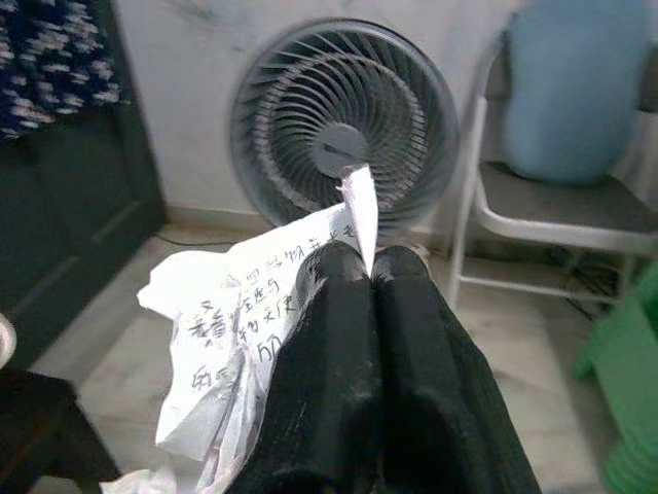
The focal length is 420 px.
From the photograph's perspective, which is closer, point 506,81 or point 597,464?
point 597,464

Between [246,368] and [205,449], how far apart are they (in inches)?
0.79

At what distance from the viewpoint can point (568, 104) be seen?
943 mm

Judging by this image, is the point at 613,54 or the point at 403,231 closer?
the point at 403,231

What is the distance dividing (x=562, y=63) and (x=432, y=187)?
67.6 centimetres

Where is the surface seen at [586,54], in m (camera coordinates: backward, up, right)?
(-0.917, 0.418, 0.565)

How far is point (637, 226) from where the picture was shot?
0.854 m

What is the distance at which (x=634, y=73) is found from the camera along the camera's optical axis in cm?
91.7

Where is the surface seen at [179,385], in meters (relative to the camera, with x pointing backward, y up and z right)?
(-0.105, -0.035, -0.037)

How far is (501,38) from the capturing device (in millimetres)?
1005

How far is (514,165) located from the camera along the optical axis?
3.355ft

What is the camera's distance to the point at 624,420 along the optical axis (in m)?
0.799

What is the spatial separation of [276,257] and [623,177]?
3.902ft

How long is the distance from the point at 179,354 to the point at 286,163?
415 mm

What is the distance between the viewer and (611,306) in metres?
1.139

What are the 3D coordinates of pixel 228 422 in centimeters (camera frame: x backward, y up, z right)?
(-10.0, -4.2, -2.4)

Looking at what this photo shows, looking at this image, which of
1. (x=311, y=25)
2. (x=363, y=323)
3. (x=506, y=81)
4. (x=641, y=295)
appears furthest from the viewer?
(x=506, y=81)

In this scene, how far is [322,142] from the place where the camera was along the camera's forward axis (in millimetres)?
471

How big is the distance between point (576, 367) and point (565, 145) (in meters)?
0.517

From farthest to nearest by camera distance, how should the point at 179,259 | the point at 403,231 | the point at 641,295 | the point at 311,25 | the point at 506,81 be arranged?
the point at 506,81 > the point at 641,295 > the point at 403,231 > the point at 311,25 > the point at 179,259

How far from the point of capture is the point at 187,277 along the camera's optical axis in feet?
0.394

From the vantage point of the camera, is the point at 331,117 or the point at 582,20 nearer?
the point at 331,117

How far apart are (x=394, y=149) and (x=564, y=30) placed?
2.356ft
